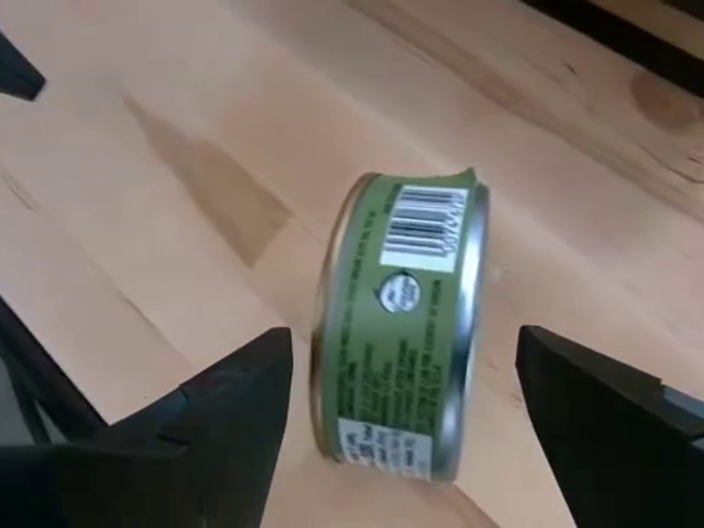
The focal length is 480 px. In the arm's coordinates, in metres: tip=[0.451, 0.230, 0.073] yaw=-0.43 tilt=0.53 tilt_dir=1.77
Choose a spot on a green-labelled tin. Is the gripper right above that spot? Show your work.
Green-labelled tin: at (402, 330)
Going straight down, the gripper lands at: (411, 347)
Error right in the image ≈ 0.000 m
Error up in the image ≈ 0.004 m
Image right, in the arm's axes = (cos(yaw), sin(yaw)) = (cos(-0.43), sin(-0.43)) = (0.909, -0.417)
Image up, in the arm's axes = (-sin(yaw), cos(yaw)) = (0.417, 0.909)
Move = error right * image right + error up * image up = 0.000 * (0.909, -0.417) + 0.004 * (0.417, 0.909) = (0.002, 0.004) m
New position = tip + move = (0.451, 0.230) + (0.002, 0.004) = (0.453, 0.234) m
Length of the move = sqrt(0.002^2 + 0.004^2) = 0.004 m
Lined up (within 0.02 m)? 0.004 < 0.02, so yes
